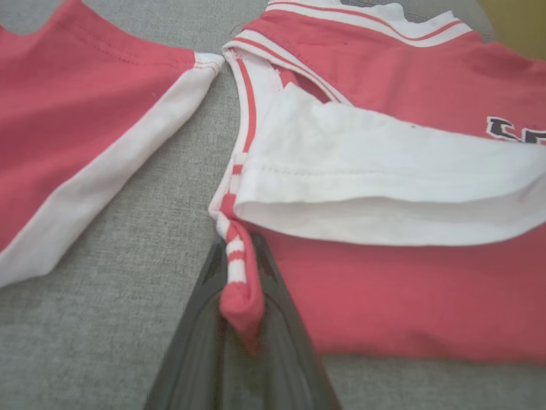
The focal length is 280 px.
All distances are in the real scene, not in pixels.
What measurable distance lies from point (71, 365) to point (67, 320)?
0.041ft

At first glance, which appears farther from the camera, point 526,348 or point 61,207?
point 526,348

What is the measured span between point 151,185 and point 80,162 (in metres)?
0.03

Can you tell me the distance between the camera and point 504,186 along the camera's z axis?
0.352ft

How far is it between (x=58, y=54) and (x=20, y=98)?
0.03 meters

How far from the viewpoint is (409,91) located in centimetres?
17.6

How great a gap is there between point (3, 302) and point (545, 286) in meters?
0.20

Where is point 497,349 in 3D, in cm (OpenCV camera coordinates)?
(7.9, 5.1, 10.1)

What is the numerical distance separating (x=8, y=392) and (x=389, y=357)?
0.12m

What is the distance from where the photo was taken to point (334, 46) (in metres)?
0.19

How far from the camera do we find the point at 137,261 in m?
0.09

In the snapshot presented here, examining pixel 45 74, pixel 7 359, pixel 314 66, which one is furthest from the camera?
pixel 314 66

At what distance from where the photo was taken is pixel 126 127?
0.326ft

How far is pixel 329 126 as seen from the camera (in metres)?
0.12

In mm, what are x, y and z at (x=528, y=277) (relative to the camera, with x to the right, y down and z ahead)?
(102, 29, 118)

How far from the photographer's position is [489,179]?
0.361 ft

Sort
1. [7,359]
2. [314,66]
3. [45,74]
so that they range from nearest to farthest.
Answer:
[7,359] → [45,74] → [314,66]

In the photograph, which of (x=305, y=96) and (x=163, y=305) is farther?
(x=305, y=96)

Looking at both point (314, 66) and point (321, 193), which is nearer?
point (321, 193)

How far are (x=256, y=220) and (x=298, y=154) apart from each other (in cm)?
3.0

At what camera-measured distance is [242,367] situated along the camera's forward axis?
80 millimetres

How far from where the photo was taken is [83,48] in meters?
0.12

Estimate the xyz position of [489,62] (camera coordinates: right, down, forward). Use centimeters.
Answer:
(15.8, -10.3, 21.8)
